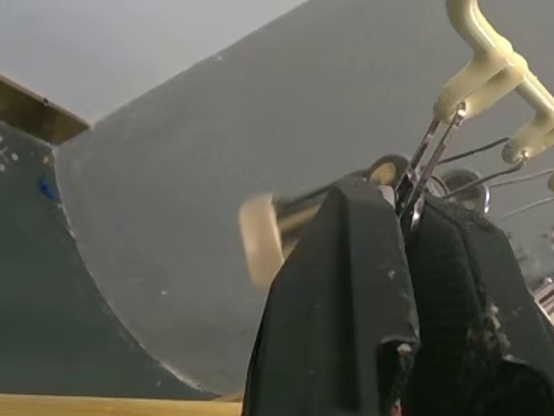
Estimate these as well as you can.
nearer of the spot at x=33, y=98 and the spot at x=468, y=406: spot at x=468, y=406
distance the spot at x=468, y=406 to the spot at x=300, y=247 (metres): 0.028
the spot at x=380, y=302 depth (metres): 0.065
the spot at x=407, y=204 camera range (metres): 0.086
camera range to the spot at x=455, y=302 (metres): 0.069
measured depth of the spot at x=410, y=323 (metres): 0.064
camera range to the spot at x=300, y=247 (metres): 0.077
